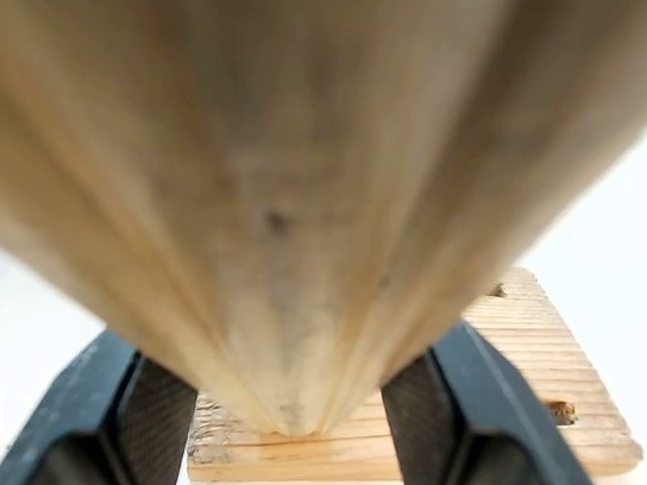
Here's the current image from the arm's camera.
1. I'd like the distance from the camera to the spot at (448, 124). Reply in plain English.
It's 4.0 cm away.
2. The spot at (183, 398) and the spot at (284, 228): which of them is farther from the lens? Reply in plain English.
The spot at (183, 398) is further away.
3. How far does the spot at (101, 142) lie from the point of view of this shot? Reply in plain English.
Maybe 3.9 cm.
